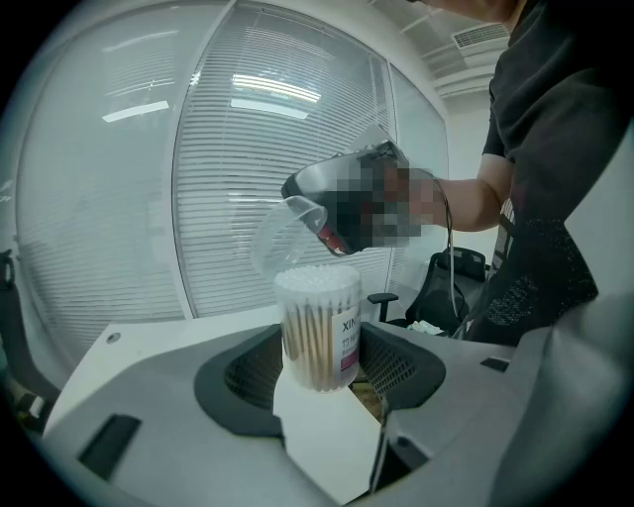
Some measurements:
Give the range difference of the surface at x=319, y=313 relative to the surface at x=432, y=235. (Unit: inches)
-44.2 inches
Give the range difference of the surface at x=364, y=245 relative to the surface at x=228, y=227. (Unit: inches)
-11.2 inches
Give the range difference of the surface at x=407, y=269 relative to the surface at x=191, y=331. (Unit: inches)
27.0 inches
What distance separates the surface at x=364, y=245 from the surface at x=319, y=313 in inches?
5.0 inches
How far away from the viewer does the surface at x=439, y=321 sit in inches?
30.3 inches
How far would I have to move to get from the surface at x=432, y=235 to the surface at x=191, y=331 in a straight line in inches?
68.8 inches
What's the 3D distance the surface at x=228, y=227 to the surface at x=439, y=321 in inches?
49.5 inches
